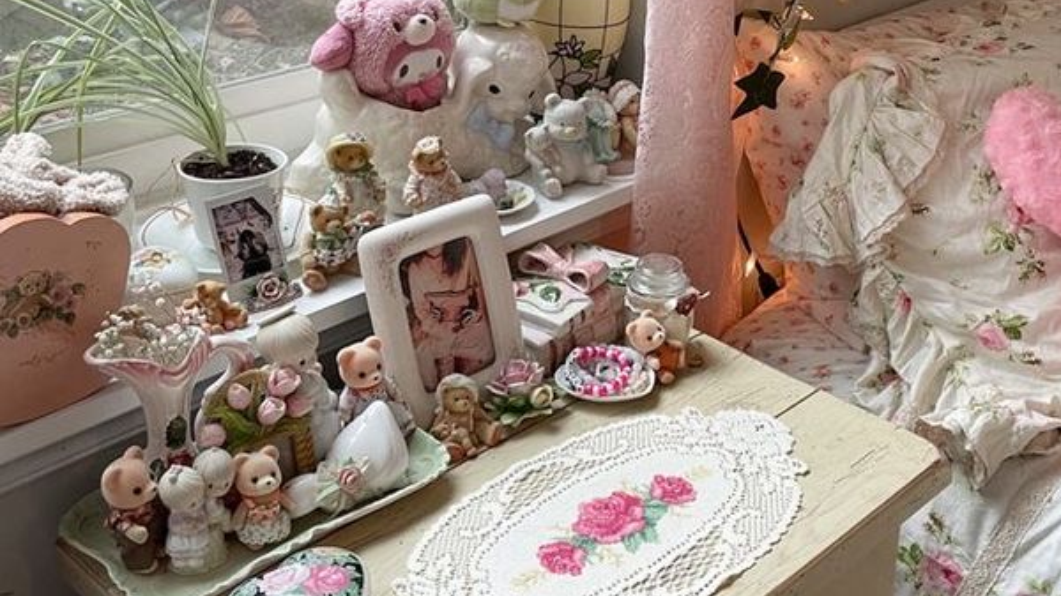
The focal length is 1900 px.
The green ceramic tray closer than the surface at x=858, y=99? (Y/N)

Y

Estimate the true distance between the oval lace doily located at x=598, y=540 and the green ceramic tray located at x=239, y=557.

0.24 m

How far is the small framed photo located at x=441, y=298 from where the picture was taken?

1.37 m

